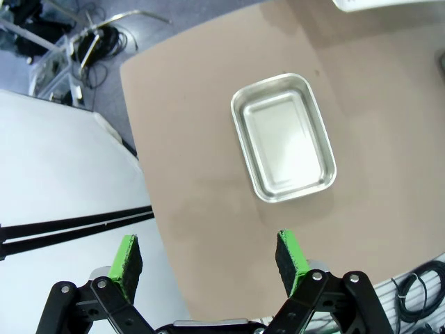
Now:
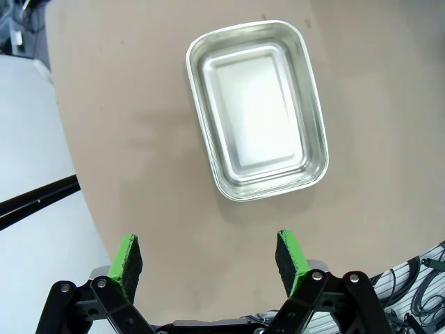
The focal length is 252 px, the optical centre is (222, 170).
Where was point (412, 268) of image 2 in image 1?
[443, 279]
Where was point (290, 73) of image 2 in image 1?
[306, 111]
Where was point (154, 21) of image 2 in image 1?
[207, 81]
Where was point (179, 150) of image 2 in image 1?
[229, 173]
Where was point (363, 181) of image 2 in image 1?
[373, 189]
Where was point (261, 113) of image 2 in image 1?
[287, 142]
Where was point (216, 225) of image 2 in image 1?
[258, 230]
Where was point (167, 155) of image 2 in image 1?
[220, 177]
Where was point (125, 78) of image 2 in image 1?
[188, 122]
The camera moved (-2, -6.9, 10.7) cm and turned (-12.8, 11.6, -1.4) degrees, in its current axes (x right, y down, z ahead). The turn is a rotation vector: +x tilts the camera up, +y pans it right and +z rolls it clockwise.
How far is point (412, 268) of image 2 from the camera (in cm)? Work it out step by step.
In image 1: (443, 279)
Lens distortion: too large to triangulate
Depth by eye: about 49.6 cm
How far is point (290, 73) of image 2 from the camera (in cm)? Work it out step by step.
In image 1: (306, 111)
Lens distortion: too large to triangulate
Depth by eye: about 29.5 cm
